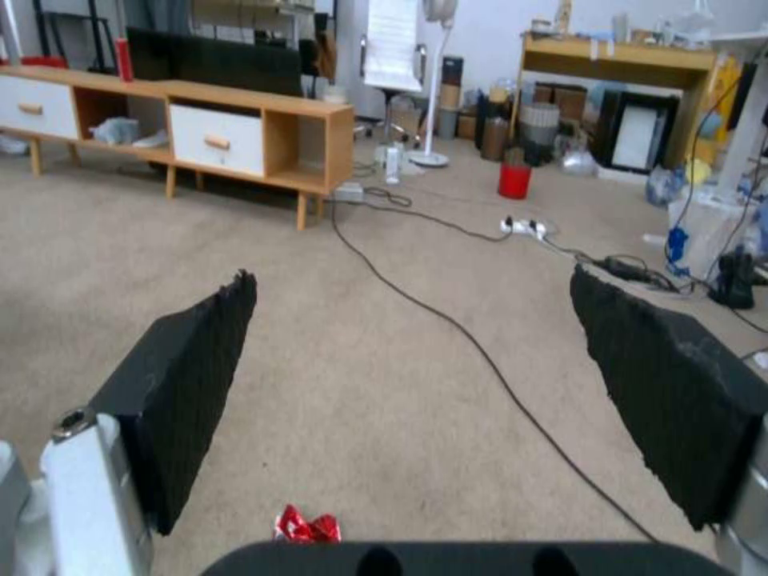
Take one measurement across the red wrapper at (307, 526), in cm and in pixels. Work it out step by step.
True span ≈ 10.4 cm
Opposite edges: (276, 519), (341, 535)
Apparent span = √((341 − 276)² + (535 − 519)²) = 67 px
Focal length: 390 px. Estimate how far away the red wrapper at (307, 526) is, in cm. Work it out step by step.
Depth = focal length × true span / apparent span = 390 × 10.4 / 67 = 60.5 cm
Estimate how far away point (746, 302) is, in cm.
147.8
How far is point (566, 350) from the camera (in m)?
1.155
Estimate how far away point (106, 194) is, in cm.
177.4
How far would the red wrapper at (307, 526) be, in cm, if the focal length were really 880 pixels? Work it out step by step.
Depth = focal length × true span / apparent span = 880 × 10.4 / 67 = 136.6 cm
